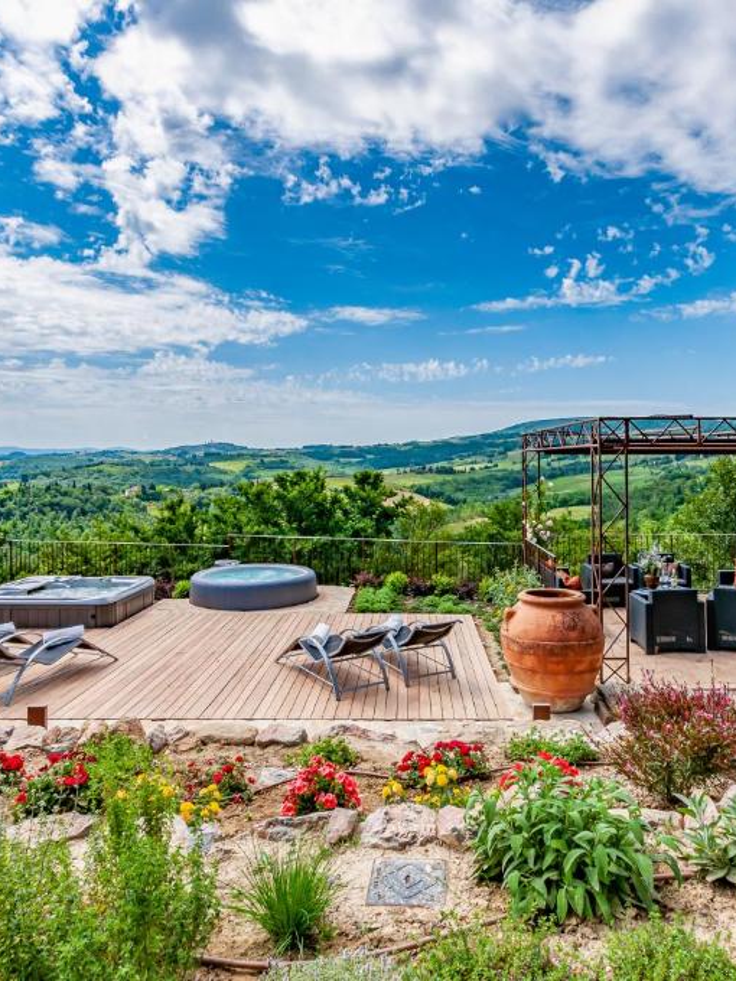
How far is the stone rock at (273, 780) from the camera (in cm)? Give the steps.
Edge pixels: (251, 782), (295, 770)
Physical span ≈ 29.3 cm
Apparent span = sqrt((295 - 251)^2 + (782 - 770)^2) = 46 px
Focal length ≈ 640 px
Distance = focal length * physical span / apparent span = 640 * 29.3 / 46 = 407.7 cm
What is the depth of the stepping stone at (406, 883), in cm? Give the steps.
Edge pixels: (368, 884), (447, 886)
Physical span ≈ 34.6 cm
Apparent span = sqrt((447 - 368)^2 + (886 - 884)^2) = 79 px
Distance = focal length * physical span / apparent span = 640 * 34.6 / 79 = 280.3 cm
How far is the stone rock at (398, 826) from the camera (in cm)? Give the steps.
Edge pixels: (360, 826), (435, 826)
Physical span ≈ 38.6 cm
Apparent span = 435 - 360 = 75 px
Distance = focal length * physical span / apparent span = 640 * 38.6 / 75 = 329.4 cm
